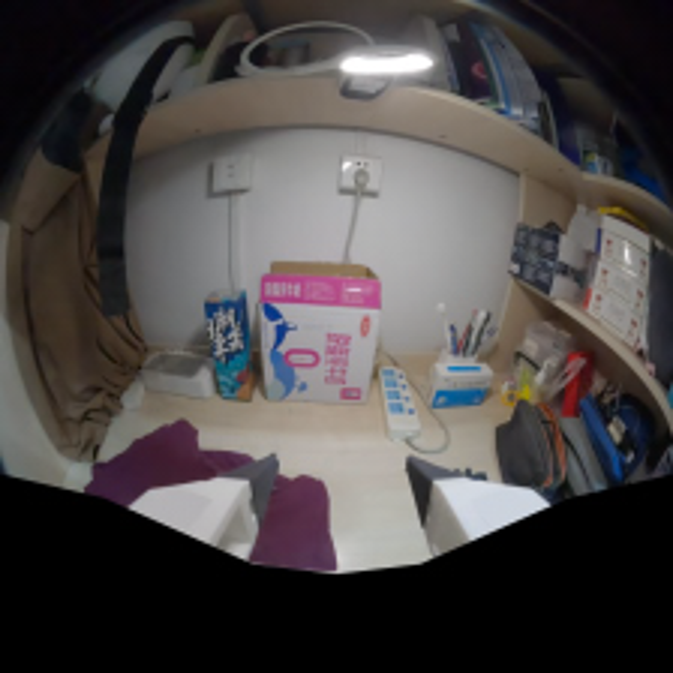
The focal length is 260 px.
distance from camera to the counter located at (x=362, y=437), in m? 0.483m
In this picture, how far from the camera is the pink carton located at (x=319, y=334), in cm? 49.0cm
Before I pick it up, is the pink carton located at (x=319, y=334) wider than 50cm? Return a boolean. False
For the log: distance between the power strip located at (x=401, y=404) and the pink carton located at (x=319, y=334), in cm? 22.3cm
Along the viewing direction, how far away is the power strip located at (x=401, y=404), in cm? 52.7cm
